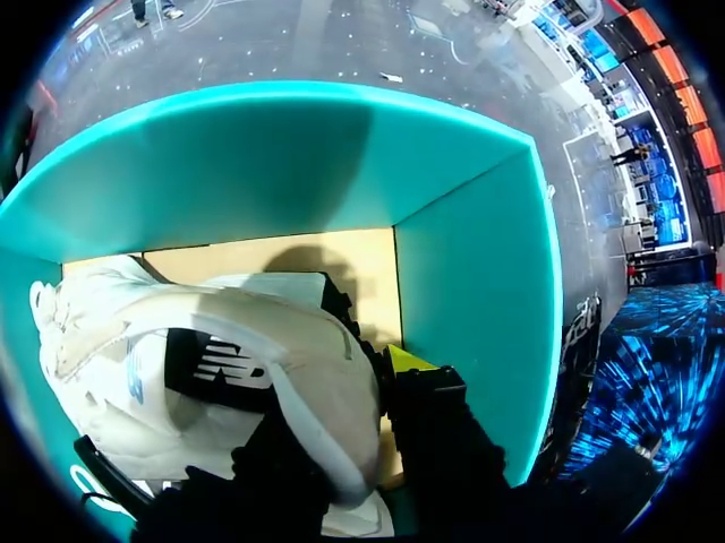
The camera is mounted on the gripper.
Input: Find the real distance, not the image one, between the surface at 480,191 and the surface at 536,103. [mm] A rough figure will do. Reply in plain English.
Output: The vector from the surface at 480,191 to the surface at 536,103 has a length of 515 millimeters.
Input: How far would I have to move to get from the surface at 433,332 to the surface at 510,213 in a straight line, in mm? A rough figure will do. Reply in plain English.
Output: Taking depth into account, the surface at 433,332 and the surface at 510,213 are 92 millimeters apart.
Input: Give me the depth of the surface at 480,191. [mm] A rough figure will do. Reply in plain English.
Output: By my estimate, the surface at 480,191 is 98 millimeters from the camera.
